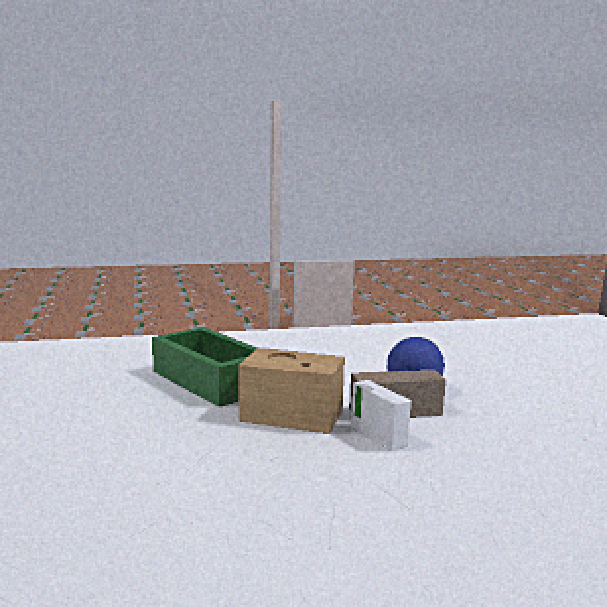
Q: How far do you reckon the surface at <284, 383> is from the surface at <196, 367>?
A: 112 millimeters
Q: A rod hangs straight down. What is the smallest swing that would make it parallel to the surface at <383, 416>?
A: 0 deg
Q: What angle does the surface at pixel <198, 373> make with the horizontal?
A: 90 deg
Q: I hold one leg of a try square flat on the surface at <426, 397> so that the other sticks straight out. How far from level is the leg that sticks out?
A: 0 deg
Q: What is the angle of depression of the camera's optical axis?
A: 13 deg
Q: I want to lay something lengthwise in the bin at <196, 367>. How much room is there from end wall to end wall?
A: 106 millimeters
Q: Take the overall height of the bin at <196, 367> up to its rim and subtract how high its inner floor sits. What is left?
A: 31 millimeters
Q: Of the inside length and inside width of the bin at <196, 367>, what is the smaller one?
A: 48 millimeters
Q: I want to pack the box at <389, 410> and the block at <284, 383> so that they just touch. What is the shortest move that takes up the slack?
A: 15 millimeters
